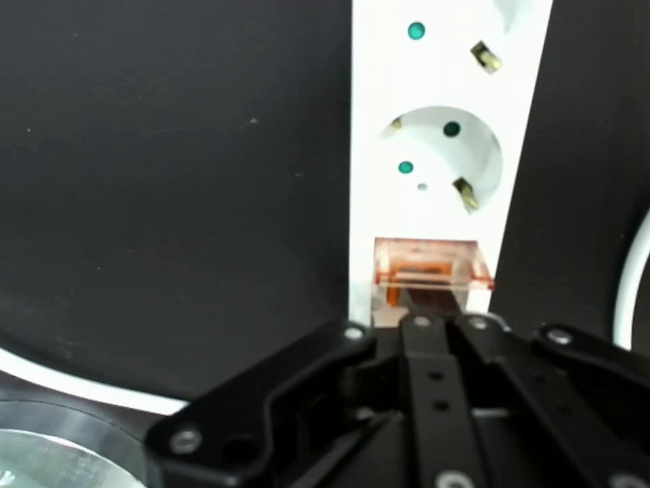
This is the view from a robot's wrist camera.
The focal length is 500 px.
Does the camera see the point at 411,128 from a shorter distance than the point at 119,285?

yes

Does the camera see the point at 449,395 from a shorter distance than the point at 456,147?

yes

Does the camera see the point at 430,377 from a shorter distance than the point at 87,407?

yes

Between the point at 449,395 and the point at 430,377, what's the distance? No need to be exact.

Straight line: 6 millimeters.

